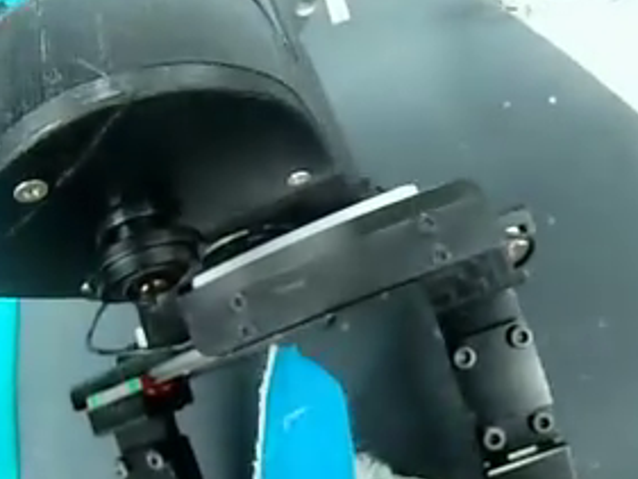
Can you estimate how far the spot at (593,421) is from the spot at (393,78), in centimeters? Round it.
approx. 20 centimeters
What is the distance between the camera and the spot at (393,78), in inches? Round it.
approx. 10 inches
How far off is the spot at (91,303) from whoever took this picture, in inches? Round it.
approx. 10 inches
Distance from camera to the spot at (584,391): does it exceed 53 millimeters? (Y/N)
Y
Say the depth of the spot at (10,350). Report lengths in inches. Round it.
approx. 10 inches
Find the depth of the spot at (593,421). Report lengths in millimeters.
approx. 126 millimeters
